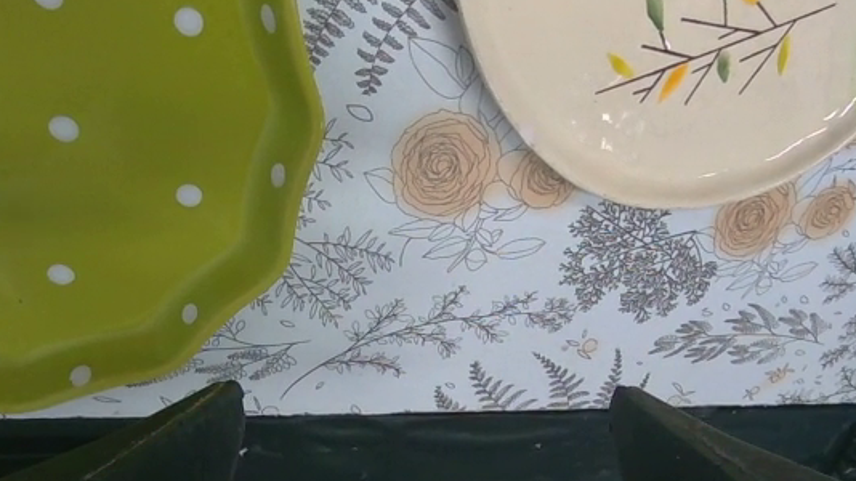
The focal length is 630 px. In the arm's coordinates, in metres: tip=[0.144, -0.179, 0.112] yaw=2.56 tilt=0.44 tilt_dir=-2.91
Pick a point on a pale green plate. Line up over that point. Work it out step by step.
Pale green plate: at (129, 114)
Going straight down, the gripper lands at: (344, 237)
Offset right in the image: about -0.061 m
Offset up in the image: about 0.049 m
Image right, in the arm's axes = (cos(yaw), sin(yaw)) = (cos(2.56), sin(2.56)) = (-0.836, 0.549)
Image up, in the arm's axes = (-sin(yaw), cos(yaw)) = (-0.549, -0.836)
Move = offset right * image right + offset up * image up = -0.061 * (-0.836, 0.549) + 0.049 * (-0.549, -0.836) = (0.024, -0.074) m
Target = tip + move = (0.144, -0.179) + (0.024, -0.074) = (0.168, -0.253) m
Length of the move = sqrt(0.024^2 + (-0.074)^2) = 0.078 m
Already lined up (within 0.02 m)? 0.078 >= 0.02, so no
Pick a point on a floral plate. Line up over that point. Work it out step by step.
Floral plate: at (691, 77)
Going straight down, the gripper lands at: (344, 237)
Offset right in the image: about 0.125 m
Offset up in the image: about 0.051 m
Image right, in the arm's axes = (cos(yaw), sin(yaw)) = (cos(2.56), sin(2.56)) = (-0.836, 0.549)
Image up, in the arm's axes = (-sin(yaw), cos(yaw)) = (-0.549, -0.836)
Move = offset right * image right + offset up * image up = 0.125 * (-0.836, 0.549) + 0.051 * (-0.549, -0.836) = (-0.132, 0.026) m
Target = tip + move = (0.144, -0.179) + (-0.132, 0.026) = (0.012, -0.153) m
Length of the move = sqrt((-0.132)^2 + 0.026^2) = 0.135 m
Already lined up (within 0.02 m)? 0.135 >= 0.02, so no
